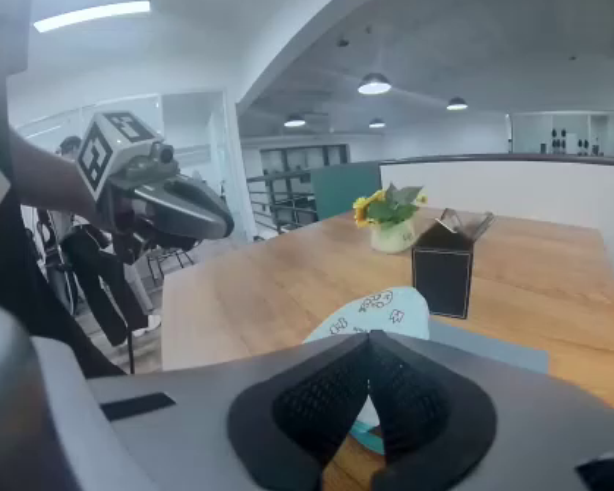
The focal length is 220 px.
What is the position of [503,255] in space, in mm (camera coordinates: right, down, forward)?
(446, 36, 383)

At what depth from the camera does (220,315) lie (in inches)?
18.16

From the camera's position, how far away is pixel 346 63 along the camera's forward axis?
11.161ft

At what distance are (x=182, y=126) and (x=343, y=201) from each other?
3.75m

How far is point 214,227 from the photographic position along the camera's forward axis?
22.3 centimetres

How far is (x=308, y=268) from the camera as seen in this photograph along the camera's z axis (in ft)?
1.88

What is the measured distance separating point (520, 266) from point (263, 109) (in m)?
5.45

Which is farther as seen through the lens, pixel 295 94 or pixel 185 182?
pixel 295 94

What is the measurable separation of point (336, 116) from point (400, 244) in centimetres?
545.1

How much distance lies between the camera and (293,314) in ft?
1.36

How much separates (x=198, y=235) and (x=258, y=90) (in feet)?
10.12

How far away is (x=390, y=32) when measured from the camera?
240.7 cm

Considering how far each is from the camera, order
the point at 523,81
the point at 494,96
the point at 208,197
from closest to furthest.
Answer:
1. the point at 208,197
2. the point at 523,81
3. the point at 494,96

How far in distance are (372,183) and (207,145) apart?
3874 mm

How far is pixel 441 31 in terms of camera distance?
211.1cm

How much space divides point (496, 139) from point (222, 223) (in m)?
6.08

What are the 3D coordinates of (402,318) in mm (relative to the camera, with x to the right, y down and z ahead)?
(99, 82, 220)

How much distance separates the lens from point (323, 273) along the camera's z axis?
53.1cm

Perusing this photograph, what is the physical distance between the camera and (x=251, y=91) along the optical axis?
2546 millimetres

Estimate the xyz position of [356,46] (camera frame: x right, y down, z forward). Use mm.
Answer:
(628, -3360, 2835)

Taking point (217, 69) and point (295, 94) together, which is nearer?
point (217, 69)

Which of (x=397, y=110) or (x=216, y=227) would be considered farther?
(x=397, y=110)

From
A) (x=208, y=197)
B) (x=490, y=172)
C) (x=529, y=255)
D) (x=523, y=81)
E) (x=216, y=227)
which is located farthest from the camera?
(x=523, y=81)
